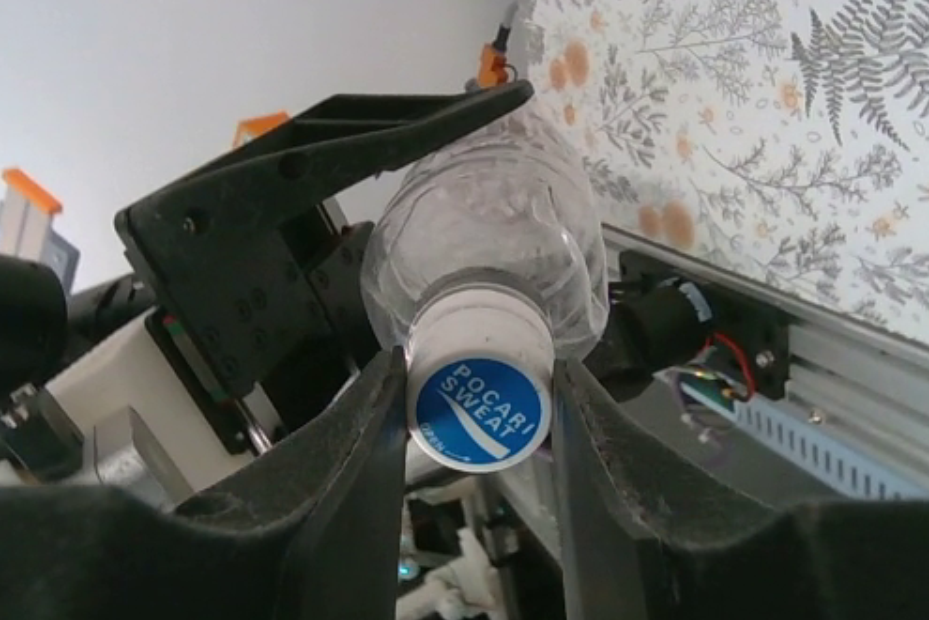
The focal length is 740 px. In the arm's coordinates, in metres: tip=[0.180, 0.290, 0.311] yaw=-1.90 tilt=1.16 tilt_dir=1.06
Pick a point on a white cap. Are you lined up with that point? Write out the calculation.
White cap: at (481, 410)
Going straight down, the gripper lands: right of the image
Error right in the image ≈ 0.013 m (measured parallel to the ground, though from here the point appears left of the landing spot)
Error up in the image ≈ 0.005 m
Image right, in the arm's axes = (cos(yaw), sin(yaw)) = (cos(-1.90), sin(-1.90)) = (-0.323, -0.946)
Image up, in the arm's axes = (-sin(yaw), cos(yaw)) = (0.946, -0.323)
Move = error right × image right + error up × image up = 0.013 × (-0.323, -0.946) + 0.005 × (0.946, -0.323) = (0.001, -0.014) m
New position = tip + move = (0.180, 0.290) + (0.001, -0.014) = (0.181, 0.276) m
Length of the move = √(0.001² + (-0.014)²) = 0.014 m
Lined up (within 0.02 m)? 0.014 < 0.02, so yes
